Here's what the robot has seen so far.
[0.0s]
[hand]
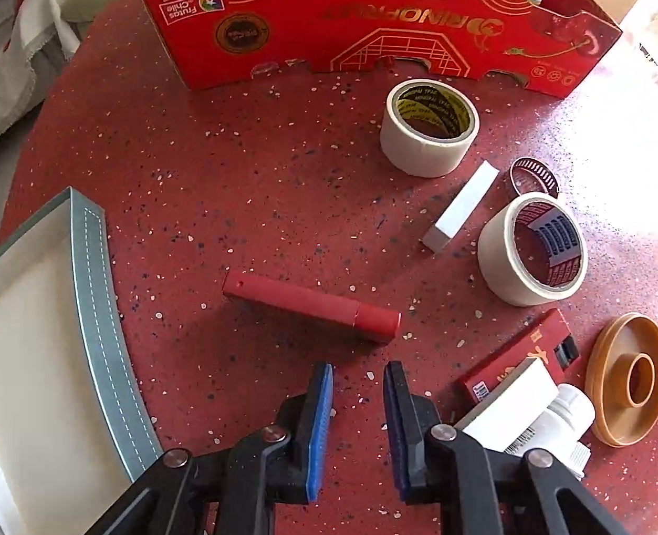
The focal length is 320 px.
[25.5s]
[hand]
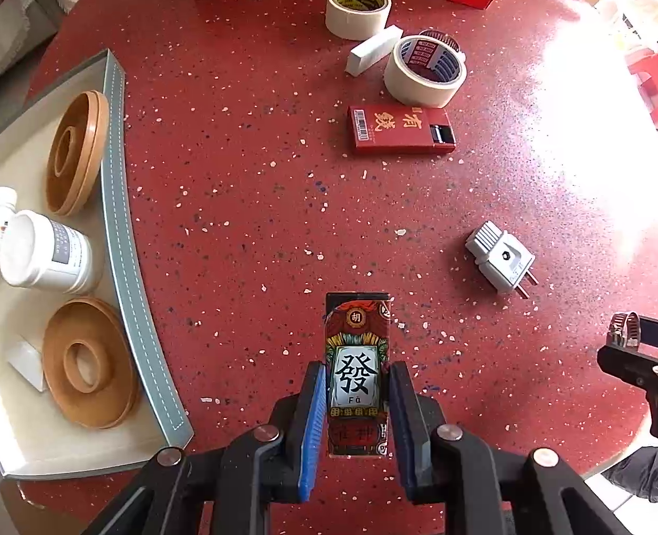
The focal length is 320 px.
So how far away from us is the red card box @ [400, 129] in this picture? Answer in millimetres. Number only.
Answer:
179
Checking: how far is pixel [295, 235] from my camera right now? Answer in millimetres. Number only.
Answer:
172
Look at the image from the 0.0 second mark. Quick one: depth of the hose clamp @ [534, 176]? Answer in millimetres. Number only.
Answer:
155
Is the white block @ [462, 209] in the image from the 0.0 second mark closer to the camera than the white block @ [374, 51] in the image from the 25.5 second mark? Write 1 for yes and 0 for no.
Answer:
1
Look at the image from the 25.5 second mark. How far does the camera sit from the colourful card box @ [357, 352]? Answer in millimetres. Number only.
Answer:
116
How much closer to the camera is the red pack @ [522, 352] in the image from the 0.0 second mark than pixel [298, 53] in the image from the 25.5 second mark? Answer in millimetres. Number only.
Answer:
65
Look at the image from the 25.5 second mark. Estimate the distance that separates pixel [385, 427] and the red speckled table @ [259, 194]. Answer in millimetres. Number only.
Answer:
133
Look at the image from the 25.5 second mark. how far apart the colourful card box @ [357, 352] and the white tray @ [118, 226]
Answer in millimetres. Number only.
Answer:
153
